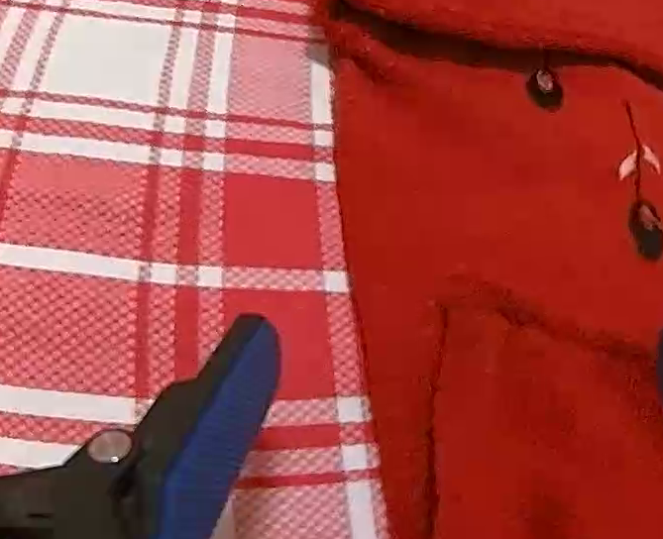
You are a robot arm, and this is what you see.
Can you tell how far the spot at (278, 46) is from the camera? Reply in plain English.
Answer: Roughly 22.2 centimetres.
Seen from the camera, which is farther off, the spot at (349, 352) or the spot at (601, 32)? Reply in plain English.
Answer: My answer is the spot at (601, 32).
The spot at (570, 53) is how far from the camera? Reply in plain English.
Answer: 25.0 centimetres, roughly.
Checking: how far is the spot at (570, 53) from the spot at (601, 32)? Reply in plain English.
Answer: The distance is about 1.9 centimetres.
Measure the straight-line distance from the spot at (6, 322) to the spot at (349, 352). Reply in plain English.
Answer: I'd say 9.8 centimetres.
